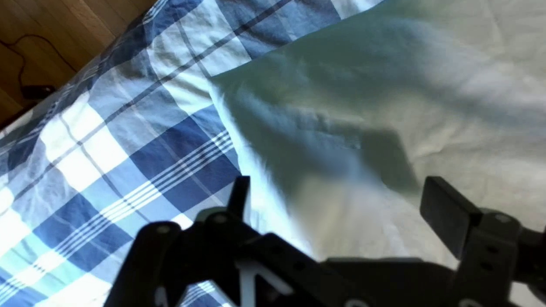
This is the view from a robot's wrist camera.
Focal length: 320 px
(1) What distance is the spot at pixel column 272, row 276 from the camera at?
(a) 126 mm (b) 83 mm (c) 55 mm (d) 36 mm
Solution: (b)
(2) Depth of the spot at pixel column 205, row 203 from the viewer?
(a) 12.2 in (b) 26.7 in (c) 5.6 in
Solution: (b)
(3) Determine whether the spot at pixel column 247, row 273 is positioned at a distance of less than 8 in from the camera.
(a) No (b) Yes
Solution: (b)
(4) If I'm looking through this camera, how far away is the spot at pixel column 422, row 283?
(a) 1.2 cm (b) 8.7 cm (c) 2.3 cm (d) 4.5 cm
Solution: (b)
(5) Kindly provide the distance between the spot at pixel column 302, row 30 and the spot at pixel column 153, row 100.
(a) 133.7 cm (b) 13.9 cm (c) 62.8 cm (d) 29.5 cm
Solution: (d)
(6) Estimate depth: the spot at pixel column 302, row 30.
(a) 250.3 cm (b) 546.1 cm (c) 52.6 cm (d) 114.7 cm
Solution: (c)
